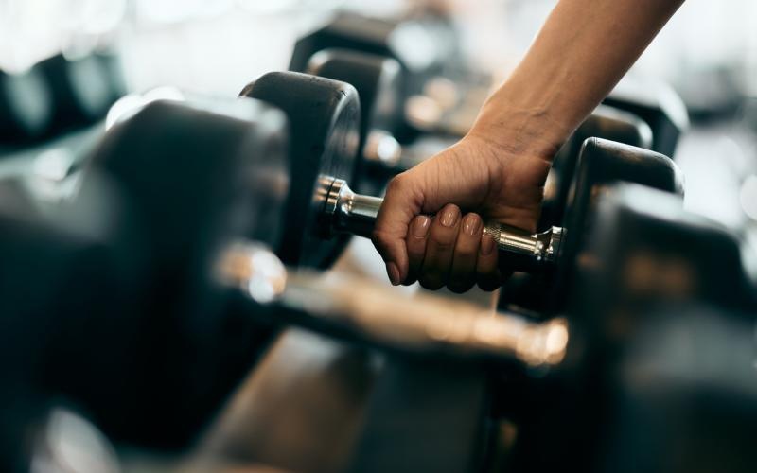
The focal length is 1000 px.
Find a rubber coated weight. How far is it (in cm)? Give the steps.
Pixel: (181, 247)
Endpoints: (169, 446), (206, 105)
Apparent size = √((206 - 169)² + (446 - 105)²) = 343 px
Real size ≈ 15.1 cm
Depth = focal length × real size / apparent size = 1000 × 15.1 / 343 = 44.0 cm
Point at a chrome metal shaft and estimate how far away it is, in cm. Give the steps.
Pixel: (367, 211)
Endpoints: (325, 205), (560, 247)
Apparent size = √((560 - 325)² + (247 - 205)²) = 239 px
Real size ≈ 13.6 cm
Depth = focal length × real size / apparent size = 1000 × 13.6 / 239 = 56.9 cm
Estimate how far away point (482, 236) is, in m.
0.568
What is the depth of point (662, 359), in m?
0.396
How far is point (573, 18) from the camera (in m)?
0.582
